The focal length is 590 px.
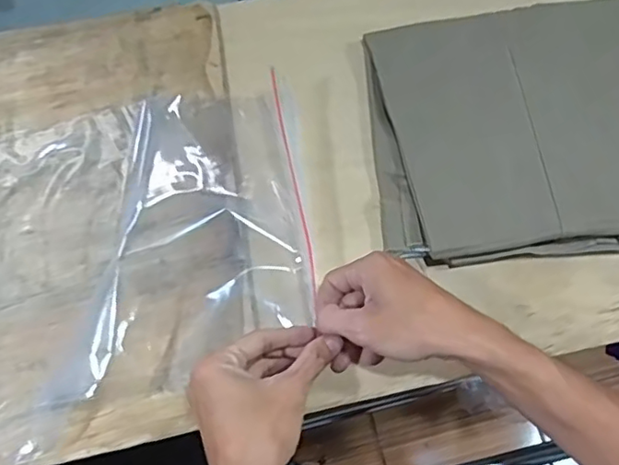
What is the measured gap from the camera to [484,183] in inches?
19.76

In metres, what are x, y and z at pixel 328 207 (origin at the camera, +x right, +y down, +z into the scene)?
(0.019, -0.021, 0.537)

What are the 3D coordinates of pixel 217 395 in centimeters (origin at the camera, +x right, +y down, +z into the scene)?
(-6.0, 11.2, 41.1)

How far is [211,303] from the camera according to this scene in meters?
0.513

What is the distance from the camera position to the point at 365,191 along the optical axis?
54.0 centimetres

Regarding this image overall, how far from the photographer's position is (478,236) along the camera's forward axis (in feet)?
1.579

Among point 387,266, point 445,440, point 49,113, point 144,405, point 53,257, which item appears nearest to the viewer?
point 387,266

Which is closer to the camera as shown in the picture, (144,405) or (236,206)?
(144,405)

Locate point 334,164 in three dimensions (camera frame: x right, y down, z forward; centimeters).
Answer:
(2.6, -6.2, 55.3)

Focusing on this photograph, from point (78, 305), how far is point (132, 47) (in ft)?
0.855

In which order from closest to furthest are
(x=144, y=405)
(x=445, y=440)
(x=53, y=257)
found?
1. (x=144, y=405)
2. (x=53, y=257)
3. (x=445, y=440)

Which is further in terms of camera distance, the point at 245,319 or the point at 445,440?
the point at 445,440

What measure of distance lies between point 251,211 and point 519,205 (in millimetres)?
235

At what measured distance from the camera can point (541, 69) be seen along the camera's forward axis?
0.530 meters

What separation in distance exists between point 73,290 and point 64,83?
21.2 cm

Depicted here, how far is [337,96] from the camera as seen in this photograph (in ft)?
1.921

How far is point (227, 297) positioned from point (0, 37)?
35.7cm

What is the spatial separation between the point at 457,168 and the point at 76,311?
0.342 m

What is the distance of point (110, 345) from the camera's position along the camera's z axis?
46.1cm

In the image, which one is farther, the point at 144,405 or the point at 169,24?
the point at 169,24

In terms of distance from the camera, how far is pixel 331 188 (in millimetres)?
544

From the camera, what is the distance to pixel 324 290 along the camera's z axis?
0.477m

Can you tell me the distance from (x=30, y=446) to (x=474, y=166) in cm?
42.2
